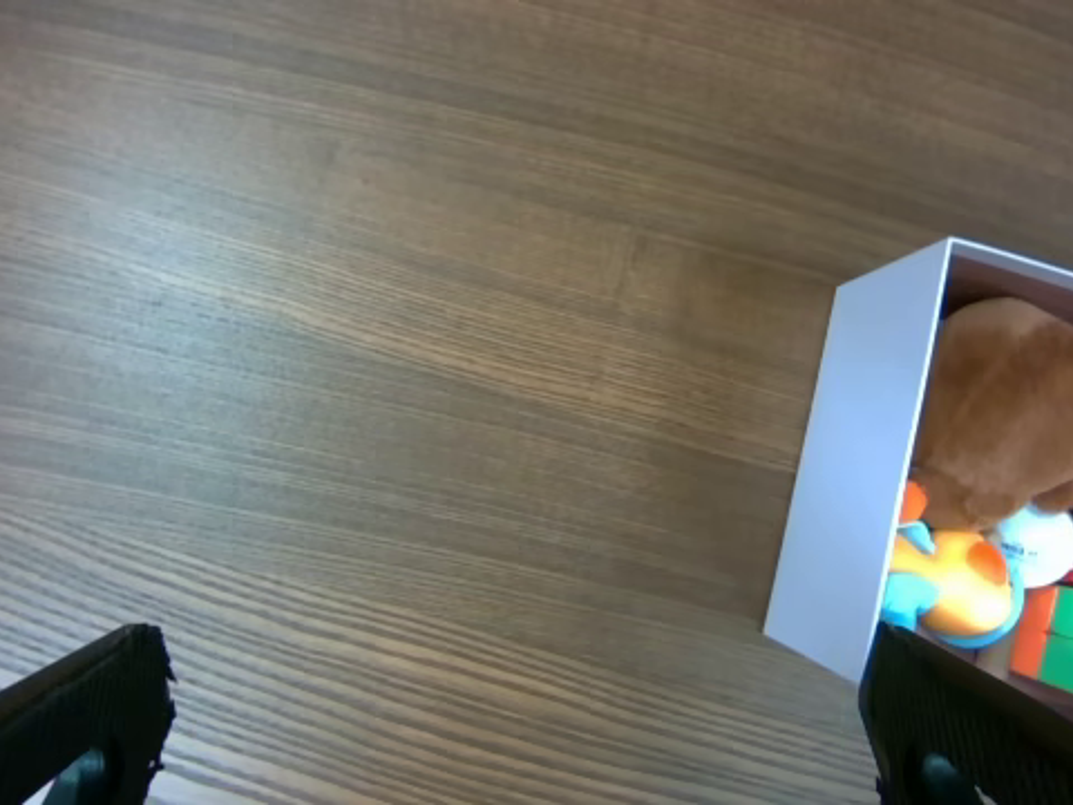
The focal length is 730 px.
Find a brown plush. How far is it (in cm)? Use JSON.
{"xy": [1027, 414], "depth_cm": 31.0}
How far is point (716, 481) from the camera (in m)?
0.383
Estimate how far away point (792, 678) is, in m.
0.377
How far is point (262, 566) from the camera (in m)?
0.358
